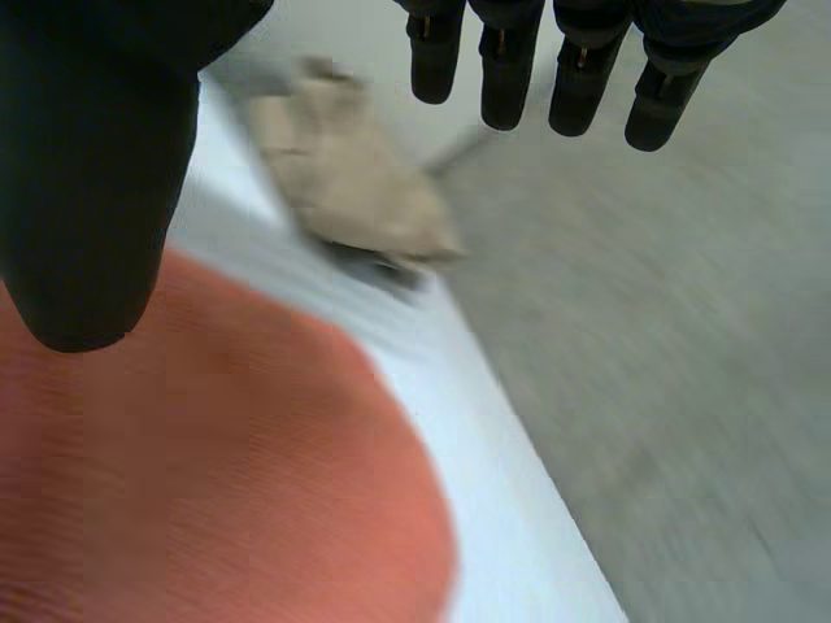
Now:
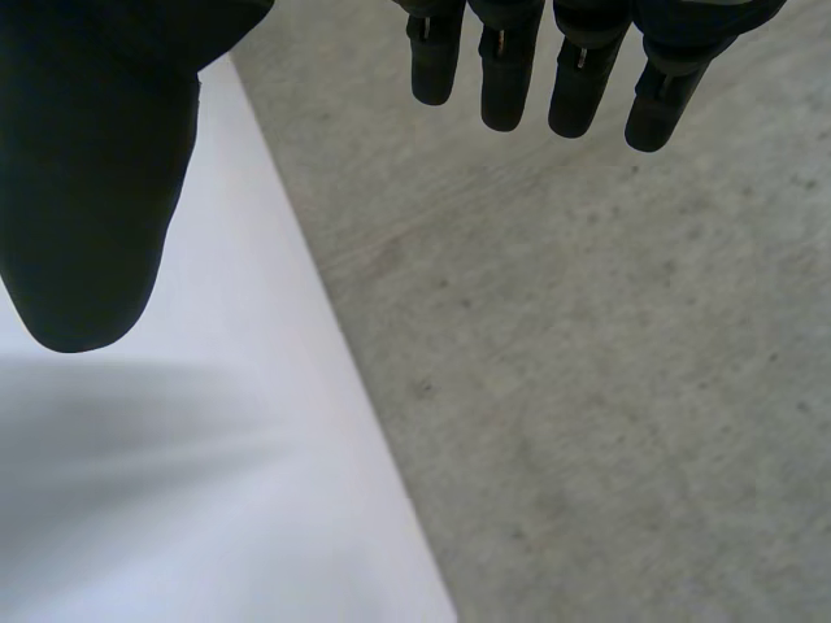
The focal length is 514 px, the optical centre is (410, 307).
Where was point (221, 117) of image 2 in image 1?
[450, 341]
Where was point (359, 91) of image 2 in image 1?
[572, 289]
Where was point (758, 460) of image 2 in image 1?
out of view
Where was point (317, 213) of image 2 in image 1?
[546, 420]
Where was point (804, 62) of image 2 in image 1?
out of view
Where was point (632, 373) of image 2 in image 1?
out of view
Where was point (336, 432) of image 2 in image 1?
out of view
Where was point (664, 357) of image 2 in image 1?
out of view
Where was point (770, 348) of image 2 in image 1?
out of view
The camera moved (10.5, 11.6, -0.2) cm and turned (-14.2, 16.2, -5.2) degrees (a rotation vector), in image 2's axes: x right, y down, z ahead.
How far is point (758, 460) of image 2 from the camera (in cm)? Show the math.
In image 1: out of view, so can't triangulate
Estimated depth ≈ 54.4 cm
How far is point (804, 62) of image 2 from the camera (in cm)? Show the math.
In image 1: out of view, so can't triangulate
Estimated depth ≈ 58.9 cm
